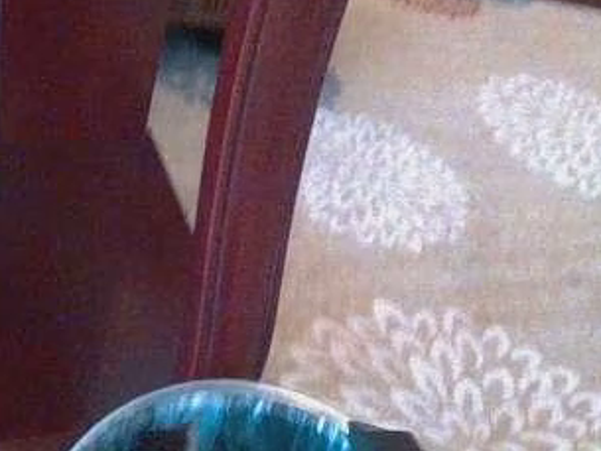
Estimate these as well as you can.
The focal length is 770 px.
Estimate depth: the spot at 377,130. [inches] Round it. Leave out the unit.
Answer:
50
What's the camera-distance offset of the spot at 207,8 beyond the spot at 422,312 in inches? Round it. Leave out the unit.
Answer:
10
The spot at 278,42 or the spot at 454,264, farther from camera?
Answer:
spot at 454,264
